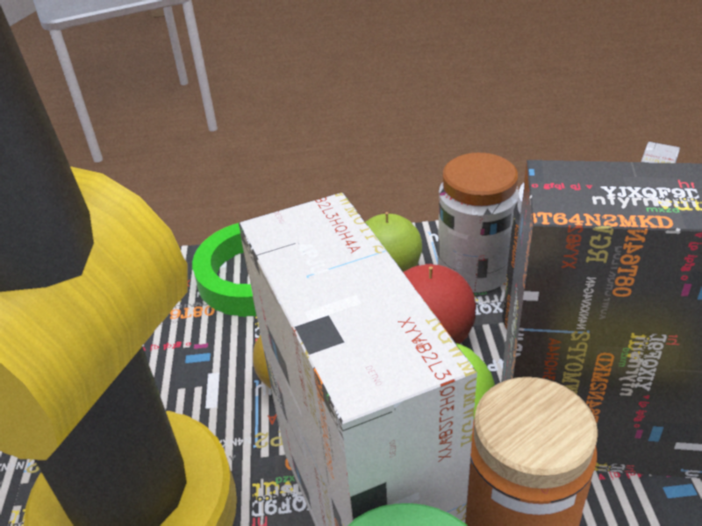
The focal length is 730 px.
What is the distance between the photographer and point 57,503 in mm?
470

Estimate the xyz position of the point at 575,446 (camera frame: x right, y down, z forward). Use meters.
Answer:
(0.107, 0.088, 0.347)

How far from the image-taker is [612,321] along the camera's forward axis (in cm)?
41.1

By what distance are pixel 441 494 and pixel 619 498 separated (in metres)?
0.19

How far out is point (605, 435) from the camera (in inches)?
18.80

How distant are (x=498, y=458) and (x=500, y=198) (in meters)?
0.28

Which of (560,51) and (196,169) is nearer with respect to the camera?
(196,169)

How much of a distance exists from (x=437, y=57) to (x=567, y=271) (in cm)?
247.7

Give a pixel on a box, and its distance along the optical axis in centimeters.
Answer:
[357, 367], 31.0 centimeters

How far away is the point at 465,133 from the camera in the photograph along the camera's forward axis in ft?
7.58

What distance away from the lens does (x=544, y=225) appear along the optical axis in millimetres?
374

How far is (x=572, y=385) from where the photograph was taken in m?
0.45

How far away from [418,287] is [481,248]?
80 millimetres

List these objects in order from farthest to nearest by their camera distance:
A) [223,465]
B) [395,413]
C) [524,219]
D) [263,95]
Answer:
1. [263,95]
2. [223,465]
3. [524,219]
4. [395,413]

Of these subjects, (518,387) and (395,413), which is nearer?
(395,413)

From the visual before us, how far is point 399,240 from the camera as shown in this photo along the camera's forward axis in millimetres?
629

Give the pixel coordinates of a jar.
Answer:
[530, 456]

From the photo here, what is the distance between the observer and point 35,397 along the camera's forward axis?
0.31m

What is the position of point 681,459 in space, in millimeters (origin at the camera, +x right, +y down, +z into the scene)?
(219, 131, 484)
